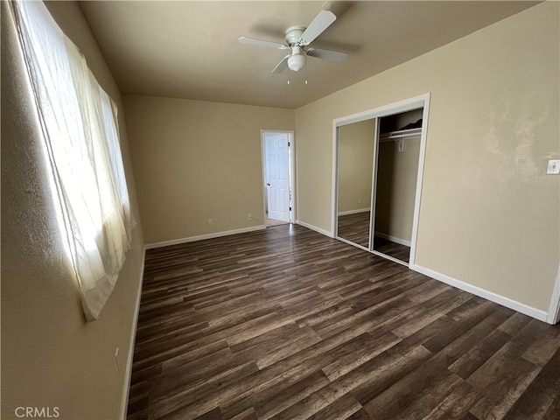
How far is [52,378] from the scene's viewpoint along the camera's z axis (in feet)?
2.13

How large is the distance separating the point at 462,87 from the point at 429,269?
2017 millimetres

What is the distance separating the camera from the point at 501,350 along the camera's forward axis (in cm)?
169

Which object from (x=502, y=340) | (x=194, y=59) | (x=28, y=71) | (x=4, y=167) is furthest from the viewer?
(x=194, y=59)

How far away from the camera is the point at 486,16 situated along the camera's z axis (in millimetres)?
1852

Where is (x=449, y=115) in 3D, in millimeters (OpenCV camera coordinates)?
(1783, -1000, 2361)

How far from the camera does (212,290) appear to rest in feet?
8.54

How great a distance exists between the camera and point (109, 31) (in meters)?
1.89

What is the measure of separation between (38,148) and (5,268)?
0.41 meters

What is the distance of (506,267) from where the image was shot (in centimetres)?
213

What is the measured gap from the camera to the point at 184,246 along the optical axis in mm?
4070

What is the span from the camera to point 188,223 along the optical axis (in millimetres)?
4258

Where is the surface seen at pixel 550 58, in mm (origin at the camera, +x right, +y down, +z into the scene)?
(2080, -1166, 1722)

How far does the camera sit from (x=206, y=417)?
1297 mm

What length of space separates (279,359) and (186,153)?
360 centimetres

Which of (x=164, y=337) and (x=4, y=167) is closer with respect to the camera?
(x=4, y=167)

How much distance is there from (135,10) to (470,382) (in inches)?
137

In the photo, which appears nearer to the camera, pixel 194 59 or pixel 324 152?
pixel 194 59

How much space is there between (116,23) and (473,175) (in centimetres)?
347

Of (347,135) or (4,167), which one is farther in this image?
(347,135)

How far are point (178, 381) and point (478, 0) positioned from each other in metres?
3.47

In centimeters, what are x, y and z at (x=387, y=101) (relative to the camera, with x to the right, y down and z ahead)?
(141, -143, 296)

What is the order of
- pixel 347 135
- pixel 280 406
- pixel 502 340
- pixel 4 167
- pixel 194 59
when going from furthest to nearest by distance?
pixel 347 135, pixel 194 59, pixel 502 340, pixel 280 406, pixel 4 167
